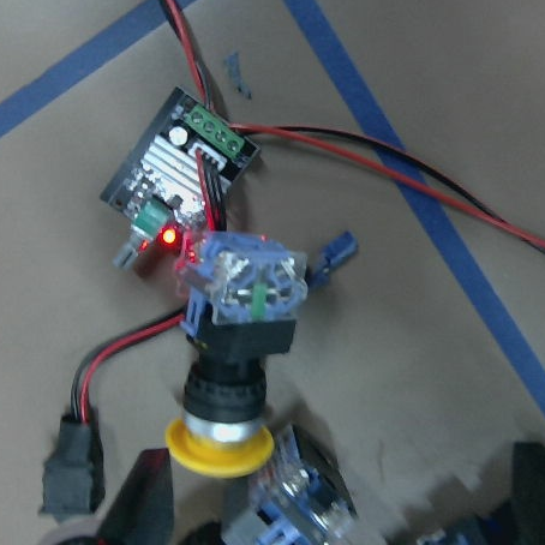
**If you measured the black connector at pixel (72, 478) with a tape, what would you get along its longest side? I need it in cm. Leave out the unit.**
3.6

**How wide is the black connector at pixel (72, 478) where the fingers would close on it? I need it in cm. Leave out the unit.**
2.1

